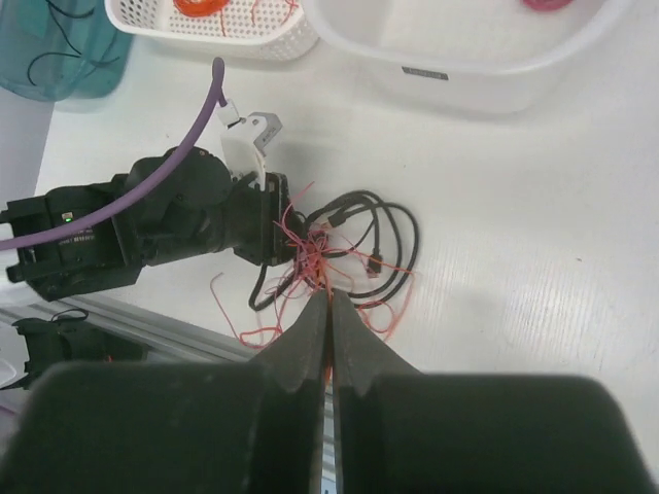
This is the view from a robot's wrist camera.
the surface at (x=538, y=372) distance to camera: 41.4 cm
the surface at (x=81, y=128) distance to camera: 70.7 cm
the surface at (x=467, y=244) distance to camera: 45.1 cm
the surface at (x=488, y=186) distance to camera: 45.0 cm
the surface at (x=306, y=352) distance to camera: 8.6 cm
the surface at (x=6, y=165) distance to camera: 72.8 cm
